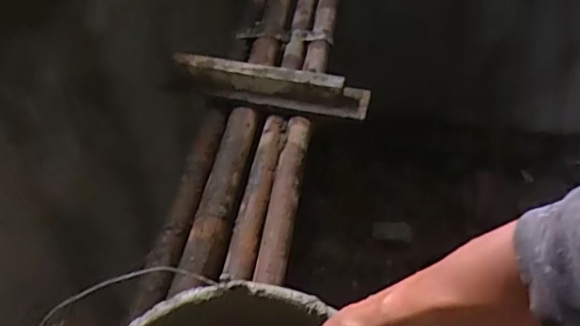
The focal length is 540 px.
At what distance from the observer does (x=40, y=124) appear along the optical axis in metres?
1.186

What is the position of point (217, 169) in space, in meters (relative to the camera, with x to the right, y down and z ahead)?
(-0.142, 0.013, 1.055)

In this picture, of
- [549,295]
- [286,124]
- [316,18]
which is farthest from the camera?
[316,18]

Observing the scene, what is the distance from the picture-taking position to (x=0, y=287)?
1.030 meters

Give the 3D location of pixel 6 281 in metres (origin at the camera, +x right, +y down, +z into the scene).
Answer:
(-0.553, 0.231, 1.049)

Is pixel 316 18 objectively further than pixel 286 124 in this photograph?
Yes

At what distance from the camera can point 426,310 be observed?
37.5 cm

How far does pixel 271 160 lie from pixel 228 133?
0.119m

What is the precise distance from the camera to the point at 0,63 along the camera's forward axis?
105.9 centimetres

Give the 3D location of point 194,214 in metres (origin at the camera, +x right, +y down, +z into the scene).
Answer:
(-0.176, 0.095, 0.989)

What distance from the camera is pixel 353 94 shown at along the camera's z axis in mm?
1115

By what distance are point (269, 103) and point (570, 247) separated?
0.846m

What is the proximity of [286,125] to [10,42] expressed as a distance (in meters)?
0.577

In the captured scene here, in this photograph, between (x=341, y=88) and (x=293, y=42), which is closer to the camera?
(x=341, y=88)

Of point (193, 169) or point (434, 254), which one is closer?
point (193, 169)

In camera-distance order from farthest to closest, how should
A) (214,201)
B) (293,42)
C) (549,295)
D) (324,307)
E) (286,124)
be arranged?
(293,42)
(286,124)
(214,201)
(324,307)
(549,295)

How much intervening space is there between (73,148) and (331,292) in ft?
5.108

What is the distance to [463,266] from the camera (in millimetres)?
375

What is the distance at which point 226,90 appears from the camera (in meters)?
1.127

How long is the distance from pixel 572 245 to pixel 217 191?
0.765 metres

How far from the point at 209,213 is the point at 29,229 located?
44.6cm

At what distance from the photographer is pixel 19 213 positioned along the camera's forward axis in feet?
3.674

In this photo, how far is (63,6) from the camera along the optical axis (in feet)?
4.284
